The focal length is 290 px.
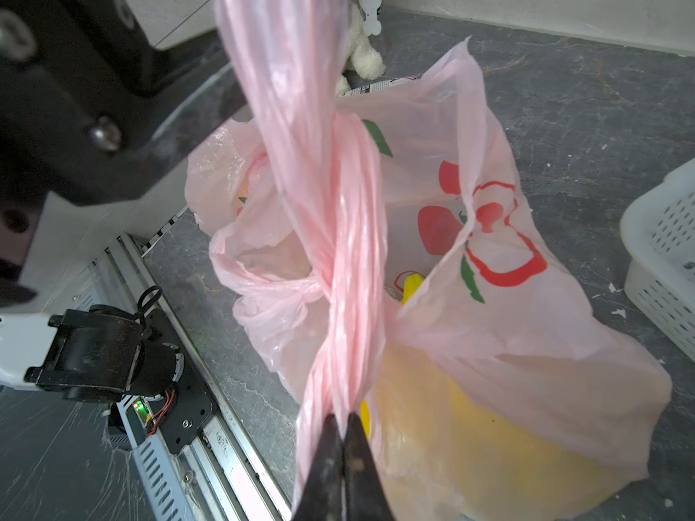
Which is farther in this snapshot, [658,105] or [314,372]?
[658,105]

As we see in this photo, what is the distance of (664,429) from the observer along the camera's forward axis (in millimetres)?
243

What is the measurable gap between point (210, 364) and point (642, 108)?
637 mm

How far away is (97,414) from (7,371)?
0.218 m

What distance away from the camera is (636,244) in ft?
0.708

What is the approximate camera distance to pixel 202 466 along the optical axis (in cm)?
34.3

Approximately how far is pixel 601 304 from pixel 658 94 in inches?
11.08

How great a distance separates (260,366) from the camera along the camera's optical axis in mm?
375

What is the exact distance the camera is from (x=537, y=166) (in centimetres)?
37.6

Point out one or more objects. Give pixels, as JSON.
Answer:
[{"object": "yellow banana", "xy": [411, 284]}]

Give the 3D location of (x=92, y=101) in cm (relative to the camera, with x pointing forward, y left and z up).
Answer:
(6.7, 5.8, 3.4)

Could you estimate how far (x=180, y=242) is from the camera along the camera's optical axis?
1.701 ft

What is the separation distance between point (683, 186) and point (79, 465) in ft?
2.312

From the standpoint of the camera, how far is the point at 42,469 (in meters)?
0.403

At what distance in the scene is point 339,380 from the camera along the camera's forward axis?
0.089 m

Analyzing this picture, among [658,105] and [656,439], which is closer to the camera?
[656,439]

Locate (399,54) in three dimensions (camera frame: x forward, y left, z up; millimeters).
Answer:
(559, -100, 368)

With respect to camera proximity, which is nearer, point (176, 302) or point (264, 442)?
point (264, 442)
